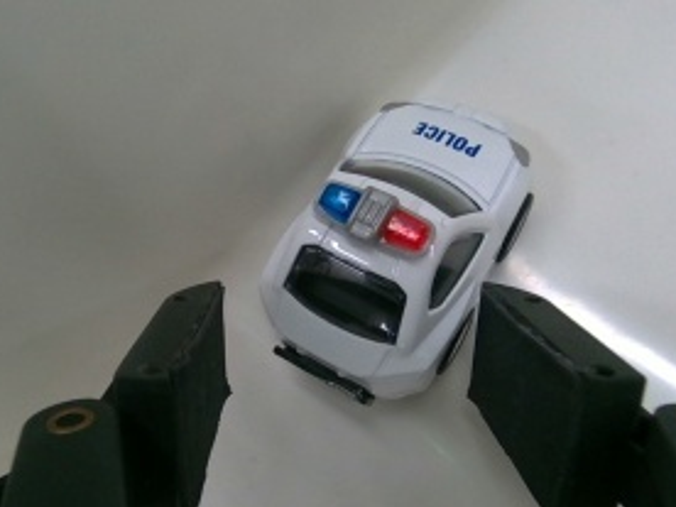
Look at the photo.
will need to grip the police car, how wide is it
(1) 6.2 centimetres (2) 3.4 centimetres

2

Give me a length estimate for the police car.
(1) 12.5 centimetres (2) 1.4 centimetres (3) 3.0 centimetres (4) 6.1 centimetres

4

